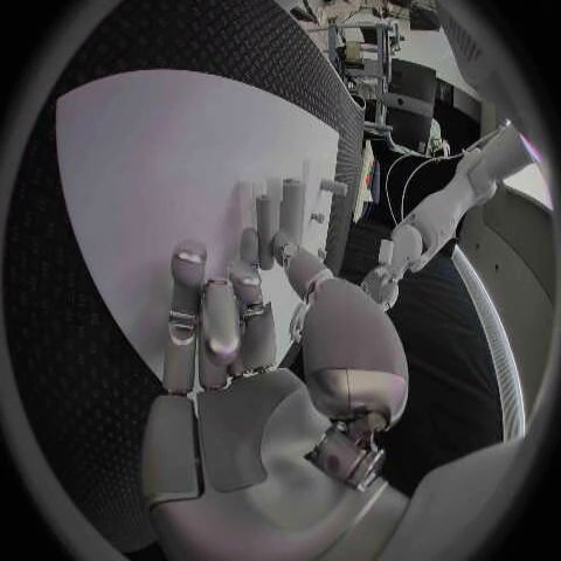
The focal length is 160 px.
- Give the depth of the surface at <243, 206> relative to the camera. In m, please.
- 0.125 metres
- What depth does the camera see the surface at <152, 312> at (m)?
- 0.084 metres
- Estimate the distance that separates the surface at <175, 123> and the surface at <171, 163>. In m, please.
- 0.019 metres
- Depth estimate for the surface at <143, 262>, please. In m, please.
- 0.072 metres
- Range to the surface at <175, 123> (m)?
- 0.061 metres
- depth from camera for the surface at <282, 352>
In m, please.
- 0.331 metres
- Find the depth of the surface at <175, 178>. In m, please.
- 0.074 metres
